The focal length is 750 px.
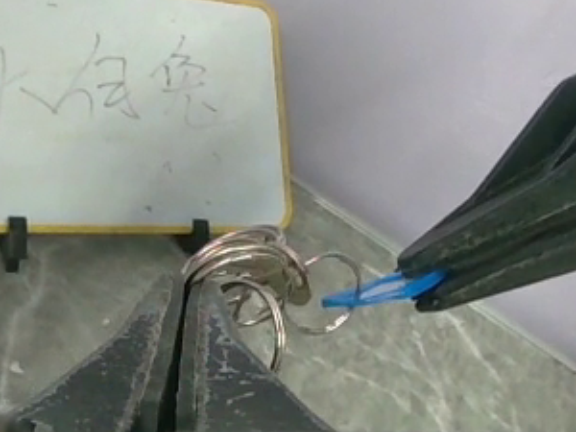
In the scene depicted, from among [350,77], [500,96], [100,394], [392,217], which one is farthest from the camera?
[392,217]

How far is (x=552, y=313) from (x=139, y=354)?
718mm

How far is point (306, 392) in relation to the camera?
57.1cm

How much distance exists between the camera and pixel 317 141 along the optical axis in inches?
30.86

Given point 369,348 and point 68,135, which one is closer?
point 68,135

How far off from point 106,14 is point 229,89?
121 mm

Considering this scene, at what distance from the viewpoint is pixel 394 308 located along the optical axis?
675mm

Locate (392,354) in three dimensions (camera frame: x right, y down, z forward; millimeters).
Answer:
(85, 114, 633)

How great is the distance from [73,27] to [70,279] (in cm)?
20.1

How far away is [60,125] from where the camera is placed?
0.569m

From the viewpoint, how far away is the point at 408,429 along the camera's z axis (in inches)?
22.97

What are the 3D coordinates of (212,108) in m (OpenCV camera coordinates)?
(-0.065, -0.092, 0.639)

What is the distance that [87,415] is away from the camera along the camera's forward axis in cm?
8.0

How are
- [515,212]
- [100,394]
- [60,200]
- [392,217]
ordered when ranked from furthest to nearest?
[392,217], [60,200], [515,212], [100,394]

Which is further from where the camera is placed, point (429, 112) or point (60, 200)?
point (429, 112)

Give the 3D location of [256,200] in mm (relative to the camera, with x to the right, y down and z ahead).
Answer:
(-28, -13, 645)

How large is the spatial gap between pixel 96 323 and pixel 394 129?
0.353 m

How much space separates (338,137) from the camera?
0.771 m

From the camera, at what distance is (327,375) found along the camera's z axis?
1.940 ft

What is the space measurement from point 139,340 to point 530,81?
2.027 feet

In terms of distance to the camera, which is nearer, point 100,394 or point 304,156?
point 100,394

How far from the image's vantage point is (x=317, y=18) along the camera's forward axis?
2.369 feet

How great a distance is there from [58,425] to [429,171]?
27.19 inches
